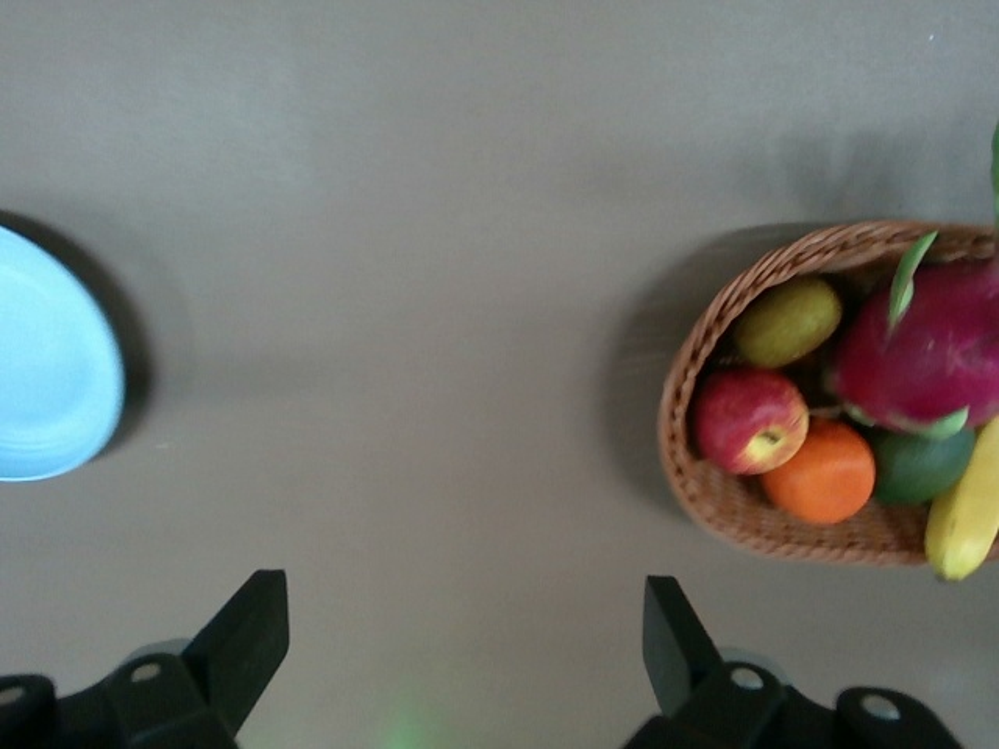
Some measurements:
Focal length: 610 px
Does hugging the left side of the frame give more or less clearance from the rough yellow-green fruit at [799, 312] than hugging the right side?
more
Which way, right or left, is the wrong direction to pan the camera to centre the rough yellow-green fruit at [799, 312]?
left
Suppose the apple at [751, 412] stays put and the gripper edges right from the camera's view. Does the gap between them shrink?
yes
